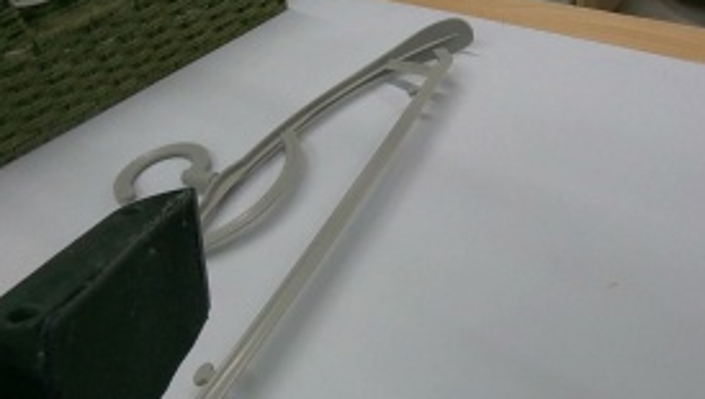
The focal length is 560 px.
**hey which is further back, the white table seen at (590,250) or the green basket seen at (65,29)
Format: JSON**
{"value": "green basket"}

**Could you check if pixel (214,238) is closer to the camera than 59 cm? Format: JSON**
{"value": true}

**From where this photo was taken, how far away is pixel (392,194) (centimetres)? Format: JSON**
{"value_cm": 33.7}

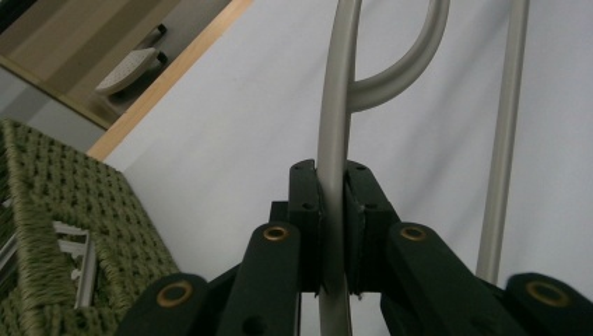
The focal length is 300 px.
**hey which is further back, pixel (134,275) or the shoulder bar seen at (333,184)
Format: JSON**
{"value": "pixel (134,275)"}

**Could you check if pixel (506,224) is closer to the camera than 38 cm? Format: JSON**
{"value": true}

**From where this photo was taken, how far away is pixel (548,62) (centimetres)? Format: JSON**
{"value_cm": 21.5}

